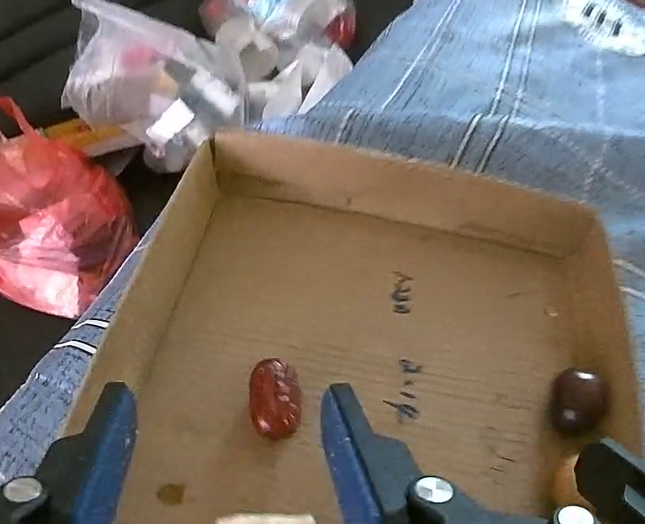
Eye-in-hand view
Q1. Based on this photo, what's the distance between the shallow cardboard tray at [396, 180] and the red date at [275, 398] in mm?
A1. Approx. 119 millimetres.

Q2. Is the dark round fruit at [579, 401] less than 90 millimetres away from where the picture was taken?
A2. No.

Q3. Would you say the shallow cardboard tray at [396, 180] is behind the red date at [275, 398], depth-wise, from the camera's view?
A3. Yes.

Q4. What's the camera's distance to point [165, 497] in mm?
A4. Approx. 158 millimetres.

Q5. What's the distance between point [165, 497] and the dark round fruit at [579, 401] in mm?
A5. Approx. 166 millimetres.

